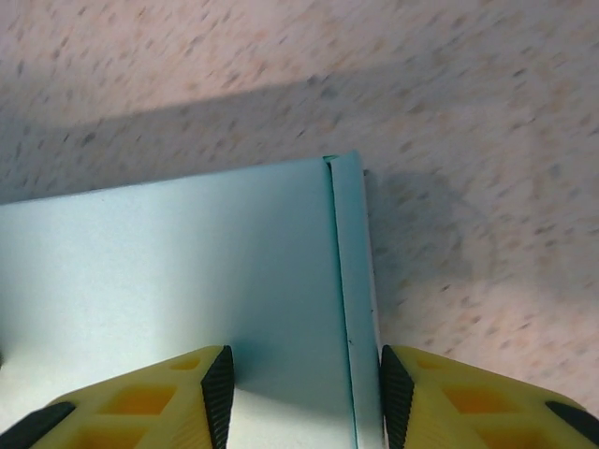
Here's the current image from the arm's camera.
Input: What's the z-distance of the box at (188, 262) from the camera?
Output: About 10 cm.
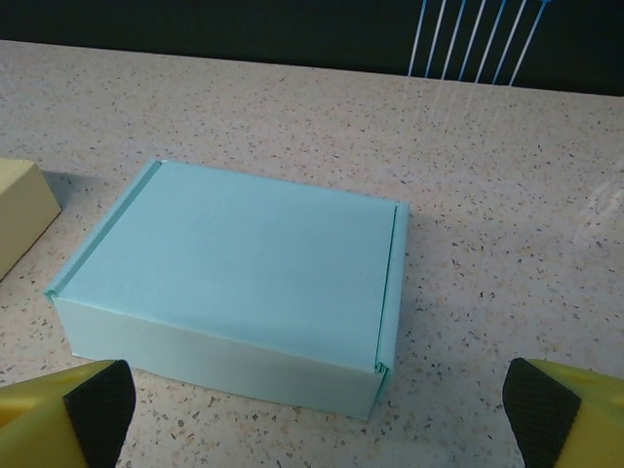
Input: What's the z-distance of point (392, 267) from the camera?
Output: About 18 cm.
